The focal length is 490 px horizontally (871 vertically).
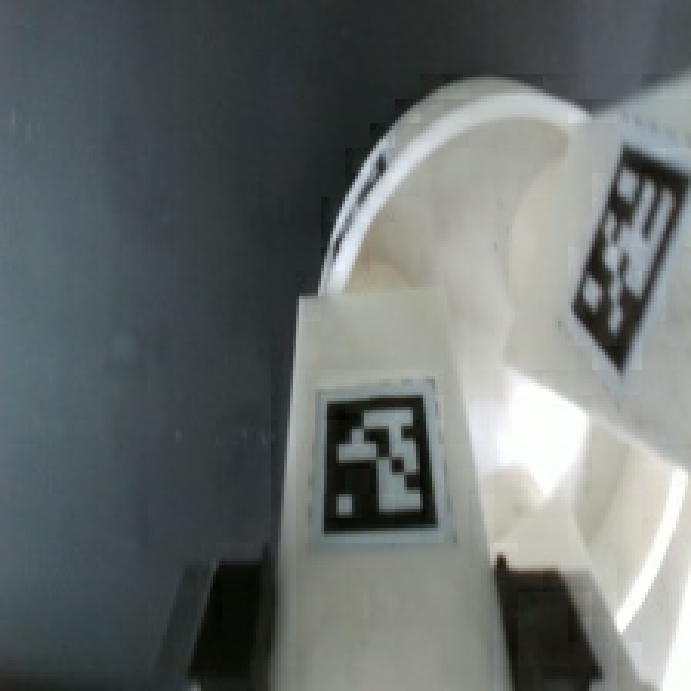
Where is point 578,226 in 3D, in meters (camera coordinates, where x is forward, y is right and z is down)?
(0.096, 0.045, -0.012)

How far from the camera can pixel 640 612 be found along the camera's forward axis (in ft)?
0.47

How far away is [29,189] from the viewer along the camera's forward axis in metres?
0.14

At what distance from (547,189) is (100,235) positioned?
13.0 centimetres

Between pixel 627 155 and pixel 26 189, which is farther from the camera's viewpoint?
pixel 26 189

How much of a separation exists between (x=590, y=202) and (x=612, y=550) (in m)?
0.08

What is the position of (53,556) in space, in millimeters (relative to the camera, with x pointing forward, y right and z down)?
(168, -102, 42)

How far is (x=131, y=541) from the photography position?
0.548ft

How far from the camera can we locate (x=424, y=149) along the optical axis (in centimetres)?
11.8

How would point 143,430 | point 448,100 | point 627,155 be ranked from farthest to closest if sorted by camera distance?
point 143,430 → point 448,100 → point 627,155

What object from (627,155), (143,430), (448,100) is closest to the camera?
(627,155)

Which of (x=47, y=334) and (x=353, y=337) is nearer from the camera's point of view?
(x=353, y=337)

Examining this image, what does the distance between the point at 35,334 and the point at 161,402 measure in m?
0.04

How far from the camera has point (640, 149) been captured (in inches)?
3.30

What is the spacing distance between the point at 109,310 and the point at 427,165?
100 millimetres

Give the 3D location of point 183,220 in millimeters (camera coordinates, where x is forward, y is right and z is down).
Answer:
(146, -50, -20)

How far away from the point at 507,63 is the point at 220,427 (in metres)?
0.11

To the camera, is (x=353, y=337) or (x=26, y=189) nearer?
(x=353, y=337)

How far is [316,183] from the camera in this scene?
0.14 meters

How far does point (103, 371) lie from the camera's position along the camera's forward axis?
15.5 cm

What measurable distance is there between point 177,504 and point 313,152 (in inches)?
3.20

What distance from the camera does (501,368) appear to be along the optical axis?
0.487 feet

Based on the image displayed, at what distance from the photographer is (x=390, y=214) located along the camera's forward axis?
0.464 ft
